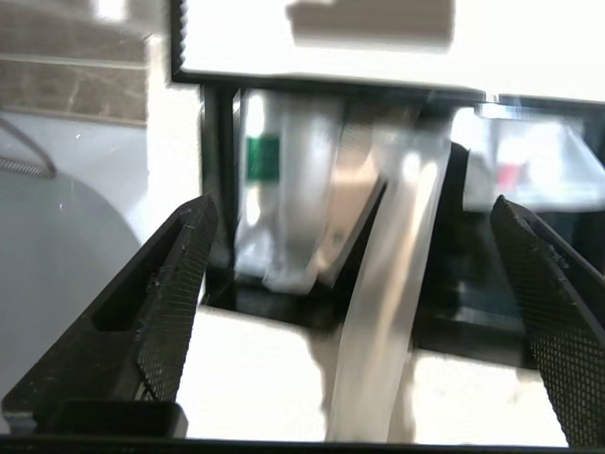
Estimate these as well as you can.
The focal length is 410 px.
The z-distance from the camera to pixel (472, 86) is 17.7 centimetres.
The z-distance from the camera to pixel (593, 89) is 16.5 centimetres.
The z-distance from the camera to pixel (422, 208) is 21.9 centimetres.
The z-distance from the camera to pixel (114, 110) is 57.4 centimetres.
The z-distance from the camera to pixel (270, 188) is 23.7 centimetres.
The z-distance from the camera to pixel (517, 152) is 19.2 centimetres.
